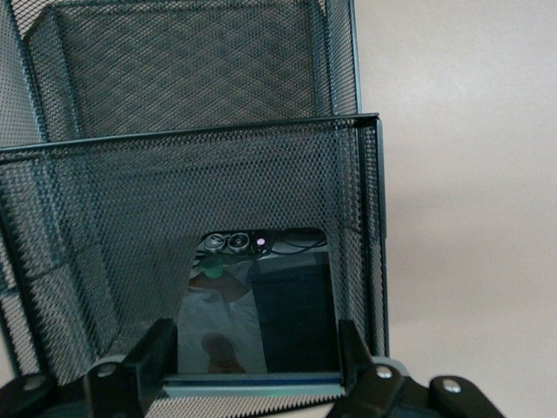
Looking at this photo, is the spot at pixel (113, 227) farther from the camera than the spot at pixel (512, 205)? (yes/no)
No.

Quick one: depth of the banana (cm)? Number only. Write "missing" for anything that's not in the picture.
missing

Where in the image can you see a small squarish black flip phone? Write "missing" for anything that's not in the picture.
(286, 314)

